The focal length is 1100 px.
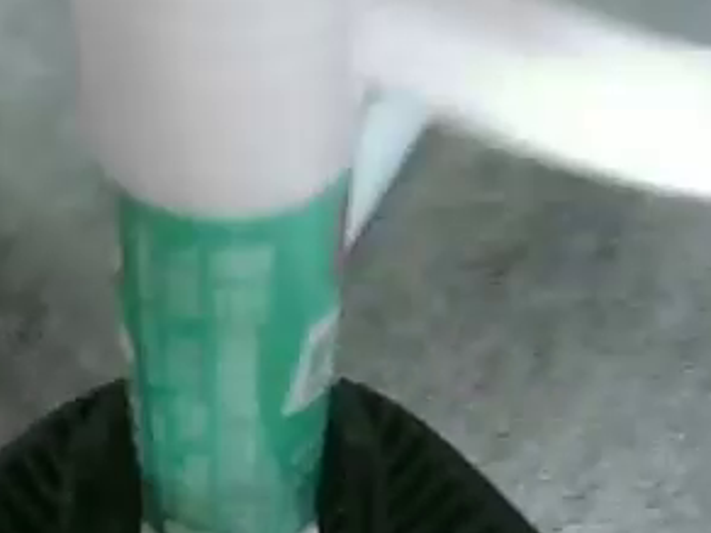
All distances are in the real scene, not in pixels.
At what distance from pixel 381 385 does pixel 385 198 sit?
44 mm

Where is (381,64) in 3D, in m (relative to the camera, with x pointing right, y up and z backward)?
(0.005, 0.041, -0.223)

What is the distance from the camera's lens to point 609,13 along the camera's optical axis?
0.744 feet

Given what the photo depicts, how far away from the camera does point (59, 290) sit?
9.36 inches

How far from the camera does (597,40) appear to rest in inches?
8.93

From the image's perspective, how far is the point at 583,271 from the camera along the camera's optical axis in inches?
9.57

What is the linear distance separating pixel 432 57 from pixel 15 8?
0.277 feet

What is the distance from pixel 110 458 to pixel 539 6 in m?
0.144

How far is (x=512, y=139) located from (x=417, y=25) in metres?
0.032

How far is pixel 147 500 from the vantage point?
12.8 centimetres

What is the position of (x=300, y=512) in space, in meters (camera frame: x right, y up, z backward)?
(-0.006, -0.028, -0.128)

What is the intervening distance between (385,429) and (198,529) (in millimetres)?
24

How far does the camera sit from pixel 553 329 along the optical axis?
0.247m

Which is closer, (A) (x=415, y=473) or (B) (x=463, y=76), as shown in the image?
(A) (x=415, y=473)

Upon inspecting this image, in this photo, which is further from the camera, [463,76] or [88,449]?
[463,76]

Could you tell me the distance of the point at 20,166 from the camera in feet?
0.754

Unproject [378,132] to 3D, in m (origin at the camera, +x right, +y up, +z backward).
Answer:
(0.005, 0.027, -0.227)

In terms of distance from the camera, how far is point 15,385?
0.244m

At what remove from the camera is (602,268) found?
0.243 m

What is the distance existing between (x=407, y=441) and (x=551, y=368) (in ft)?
0.433
